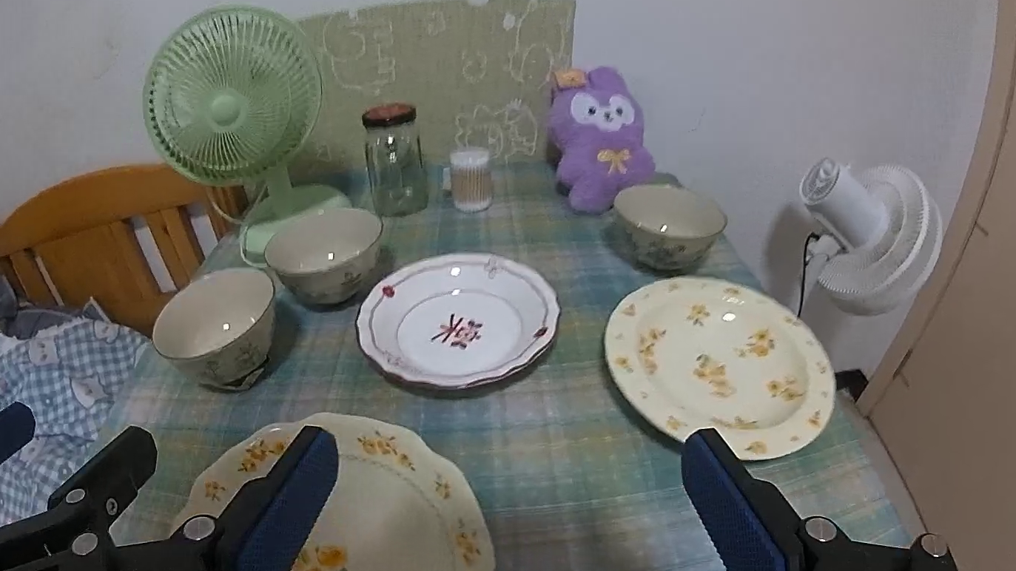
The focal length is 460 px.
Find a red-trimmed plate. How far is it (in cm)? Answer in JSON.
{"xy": [452, 322], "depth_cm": 41.9}
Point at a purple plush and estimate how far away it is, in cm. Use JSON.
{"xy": [596, 121], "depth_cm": 56.2}
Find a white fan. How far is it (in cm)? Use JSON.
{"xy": [875, 255], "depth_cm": 56.7}
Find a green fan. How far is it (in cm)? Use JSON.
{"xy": [234, 91], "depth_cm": 37.1}
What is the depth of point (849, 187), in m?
0.55
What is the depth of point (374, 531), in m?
0.26
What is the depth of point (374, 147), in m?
0.53
